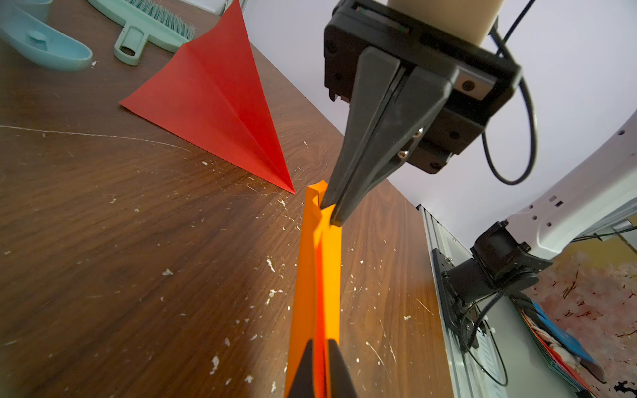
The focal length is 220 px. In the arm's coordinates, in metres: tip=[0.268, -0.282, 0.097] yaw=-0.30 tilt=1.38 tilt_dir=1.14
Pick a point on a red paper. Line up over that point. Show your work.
Red paper: at (202, 98)
Spot straight below the gripper: (319, 343)
Gap right in the picture ≈ -0.136 m
Gap up in the picture ≈ 0.268 m
Picture right, in the arm's axes = (cos(yaw), sin(yaw)) = (cos(-0.30), sin(-0.30)) = (0.955, -0.296)
Picture up, in the arm's axes = (-sin(yaw), cos(yaw)) = (0.296, 0.955)
Move = gap right · picture right + gap up · picture up = -0.136 · (0.955, -0.296) + 0.268 · (0.296, 0.955) = (-0.051, 0.296) m
Target = tip + move = (0.268, -0.282) + (-0.051, 0.296) = (0.217, 0.014) m
Length of the move = √((-0.051)² + 0.296²) = 0.300 m
Lined up to begin with (within 0.02 m)? 0.300 ≥ 0.02, so no
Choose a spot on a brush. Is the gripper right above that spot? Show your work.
Brush: at (147, 20)
Spot straight below the gripper: (319, 343)
Gap right in the picture ≈ -0.244 m
Gap up in the picture ≈ 0.349 m
Picture right, in the arm's axes = (cos(yaw), sin(yaw)) = (cos(-0.30), sin(-0.30)) = (0.955, -0.296)
Picture up, in the arm's axes = (-sin(yaw), cos(yaw)) = (0.296, 0.955)
Move = gap right · picture right + gap up · picture up = -0.244 · (0.955, -0.296) + 0.349 · (0.296, 0.955) = (-0.130, 0.406) m
Target = tip + move = (0.268, -0.282) + (-0.130, 0.406) = (0.138, 0.124) m
Length of the move = √((-0.130)² + 0.406²) = 0.426 m
Lined up (within 0.02 m)? 0.426 ≥ 0.02, so no
